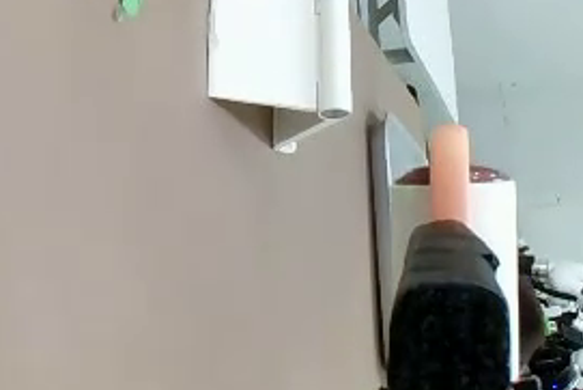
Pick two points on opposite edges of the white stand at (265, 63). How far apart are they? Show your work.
True size ≈ 10.6 cm
Edge pixels: (209, 63), (349, 63)
Size in pixels = 349 − 209 = 140 px
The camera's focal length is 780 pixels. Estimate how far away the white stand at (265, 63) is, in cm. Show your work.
Distance = focal length × true size ÷ size in pixels = 780 × 10.6 ÷ 140 = 59.1 cm
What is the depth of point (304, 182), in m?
0.742
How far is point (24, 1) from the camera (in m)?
0.351
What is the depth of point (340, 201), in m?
0.854
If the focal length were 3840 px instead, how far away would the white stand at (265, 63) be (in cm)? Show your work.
Distance = focal length × true size ÷ size in pixels = 3840 × 10.6 ÷ 140 = 290.7 cm
